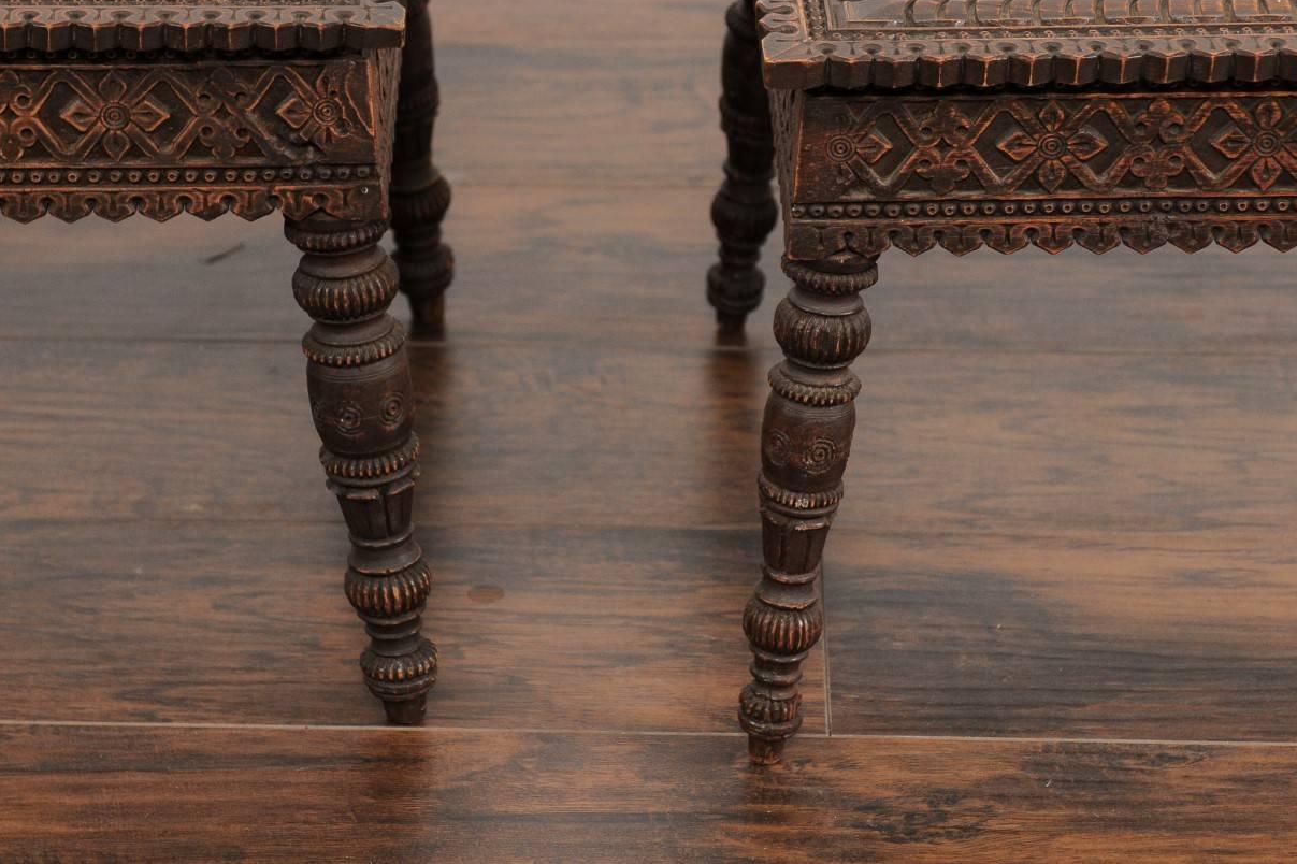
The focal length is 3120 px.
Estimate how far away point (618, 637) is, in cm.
187.1
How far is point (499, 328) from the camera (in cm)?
212.4
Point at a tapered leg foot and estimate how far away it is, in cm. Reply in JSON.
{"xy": [801, 485], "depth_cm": 166.8}
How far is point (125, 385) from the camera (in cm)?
206.9
